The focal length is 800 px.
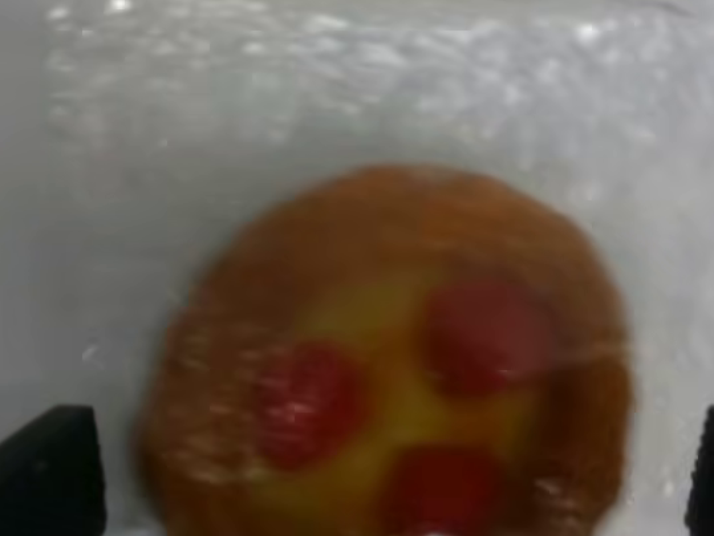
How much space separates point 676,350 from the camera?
0.490ft

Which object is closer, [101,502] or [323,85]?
[101,502]

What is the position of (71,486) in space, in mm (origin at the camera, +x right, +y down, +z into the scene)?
(-36, 28, 103)

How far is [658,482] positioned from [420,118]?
8.1 centimetres

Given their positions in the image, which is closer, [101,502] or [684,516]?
[101,502]

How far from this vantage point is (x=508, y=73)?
0.475 ft

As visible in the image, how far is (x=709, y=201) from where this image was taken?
0.150m

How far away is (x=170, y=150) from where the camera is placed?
137mm

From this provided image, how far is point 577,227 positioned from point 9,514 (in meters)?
0.103

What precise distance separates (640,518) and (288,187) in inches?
3.50

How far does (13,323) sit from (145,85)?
0.147 ft

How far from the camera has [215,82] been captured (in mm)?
138

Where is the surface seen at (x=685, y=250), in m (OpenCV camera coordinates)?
(0.061, -0.003, 0.149)

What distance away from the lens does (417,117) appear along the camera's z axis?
0.469 feet

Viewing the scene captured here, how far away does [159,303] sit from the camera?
0.451ft

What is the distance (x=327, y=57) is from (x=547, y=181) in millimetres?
46

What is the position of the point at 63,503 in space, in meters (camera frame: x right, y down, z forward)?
(-0.036, 0.029, 0.101)

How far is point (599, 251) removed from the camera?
5.80 inches

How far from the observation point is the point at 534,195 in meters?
0.146

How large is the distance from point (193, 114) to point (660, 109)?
0.085 meters
